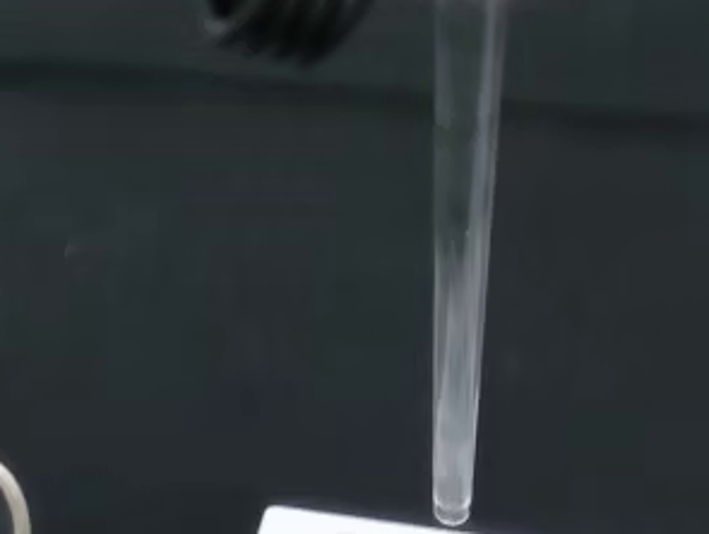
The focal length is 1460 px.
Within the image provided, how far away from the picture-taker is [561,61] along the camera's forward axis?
59.2 centimetres

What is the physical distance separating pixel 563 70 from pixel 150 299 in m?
0.193

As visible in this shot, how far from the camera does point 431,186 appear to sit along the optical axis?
0.548 metres

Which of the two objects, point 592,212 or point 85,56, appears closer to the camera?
point 592,212

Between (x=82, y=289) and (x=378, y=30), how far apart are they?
0.177 meters

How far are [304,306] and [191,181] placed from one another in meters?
0.081

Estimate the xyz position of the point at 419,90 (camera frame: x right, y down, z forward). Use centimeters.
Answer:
(2.6, -7.1, 58.6)

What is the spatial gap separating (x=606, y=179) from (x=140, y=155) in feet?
0.590

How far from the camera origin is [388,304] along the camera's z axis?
1.670 ft

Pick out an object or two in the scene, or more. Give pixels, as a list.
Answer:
- rod (462, 277)

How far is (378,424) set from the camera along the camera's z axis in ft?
1.555

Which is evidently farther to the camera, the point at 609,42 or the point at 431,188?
the point at 609,42

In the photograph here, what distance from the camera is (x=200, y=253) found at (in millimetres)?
533

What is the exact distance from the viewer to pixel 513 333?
0.495 m

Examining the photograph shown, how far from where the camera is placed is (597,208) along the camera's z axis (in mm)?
533

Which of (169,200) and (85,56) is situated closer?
(169,200)

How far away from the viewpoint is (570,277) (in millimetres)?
510

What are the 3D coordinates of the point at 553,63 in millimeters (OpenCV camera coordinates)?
(81, -82, 591)
